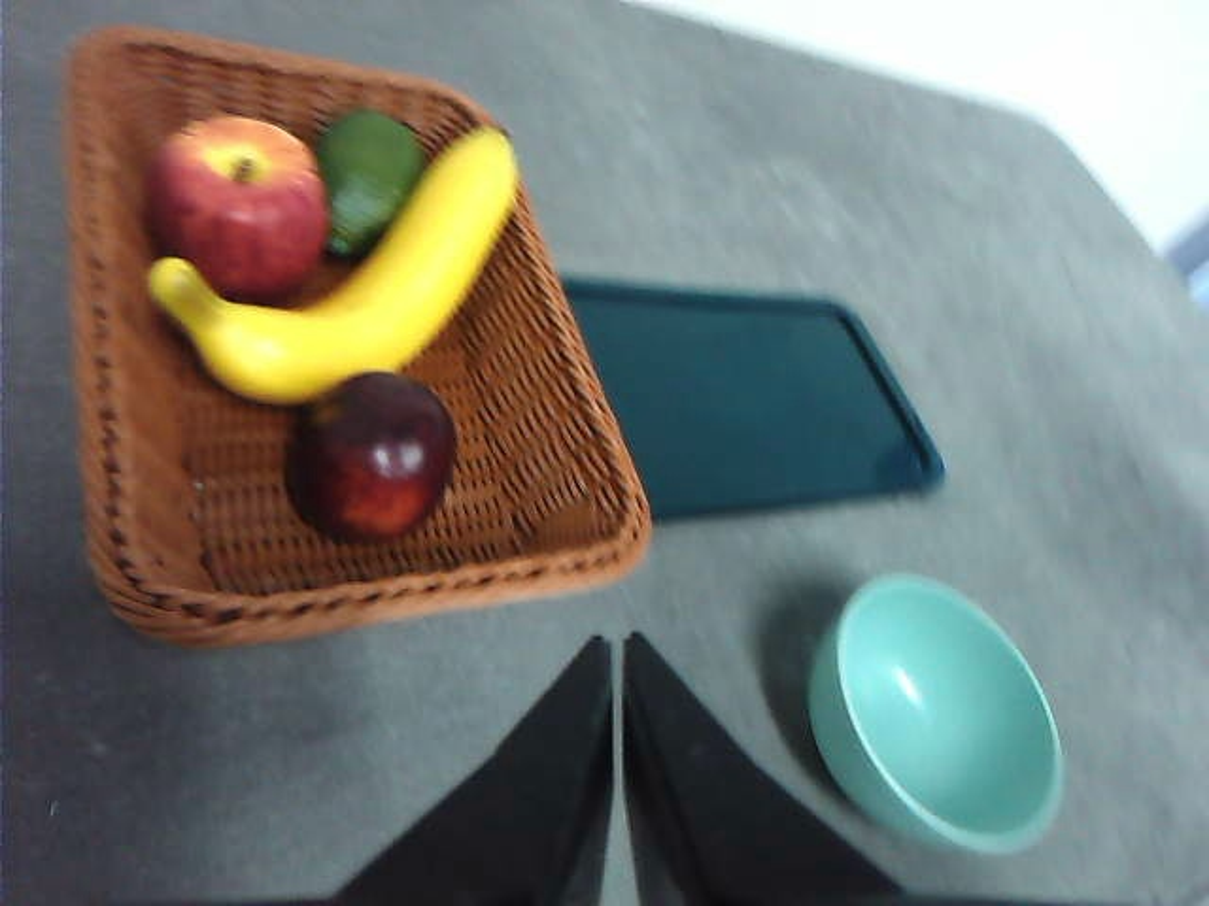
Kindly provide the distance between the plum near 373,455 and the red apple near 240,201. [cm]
11.6
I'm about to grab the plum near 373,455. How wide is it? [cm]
6.0
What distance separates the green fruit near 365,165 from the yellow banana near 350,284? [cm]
6.1
